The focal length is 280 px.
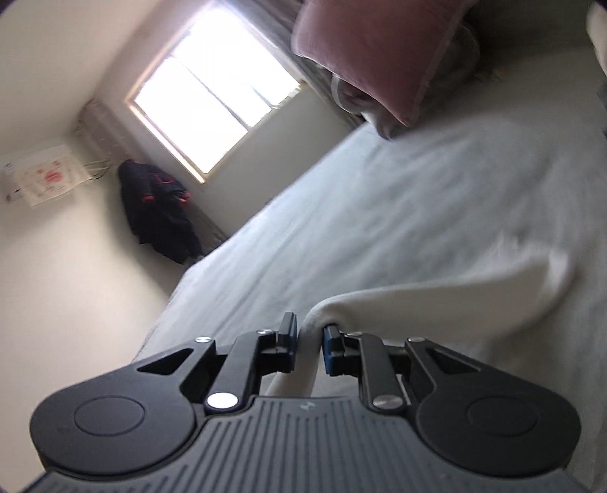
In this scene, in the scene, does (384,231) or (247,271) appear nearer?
(384,231)

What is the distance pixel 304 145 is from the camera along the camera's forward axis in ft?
7.802

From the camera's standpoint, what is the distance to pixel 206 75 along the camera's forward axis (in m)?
2.205

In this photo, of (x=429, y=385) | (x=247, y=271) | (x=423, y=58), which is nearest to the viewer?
(x=429, y=385)

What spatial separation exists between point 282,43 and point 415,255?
2270 millimetres

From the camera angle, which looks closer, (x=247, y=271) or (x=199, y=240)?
(x=247, y=271)

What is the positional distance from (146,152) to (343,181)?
2.496 metres

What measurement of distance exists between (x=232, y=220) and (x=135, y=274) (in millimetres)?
1094

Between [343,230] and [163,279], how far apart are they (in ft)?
7.435

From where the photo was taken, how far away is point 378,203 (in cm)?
55.3

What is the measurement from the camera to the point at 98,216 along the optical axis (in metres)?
2.066

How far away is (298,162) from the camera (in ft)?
8.034

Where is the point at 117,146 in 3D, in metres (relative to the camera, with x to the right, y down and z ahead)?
(-1.969, -1.105, 2.324)

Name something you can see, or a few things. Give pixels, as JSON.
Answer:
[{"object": "window", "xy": [212, 94]}]

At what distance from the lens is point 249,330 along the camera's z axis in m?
0.551

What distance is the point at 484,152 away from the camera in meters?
0.380

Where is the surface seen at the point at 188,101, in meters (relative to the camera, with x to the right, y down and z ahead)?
(-1.146, -1.474, 2.317)

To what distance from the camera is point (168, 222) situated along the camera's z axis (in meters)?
2.320
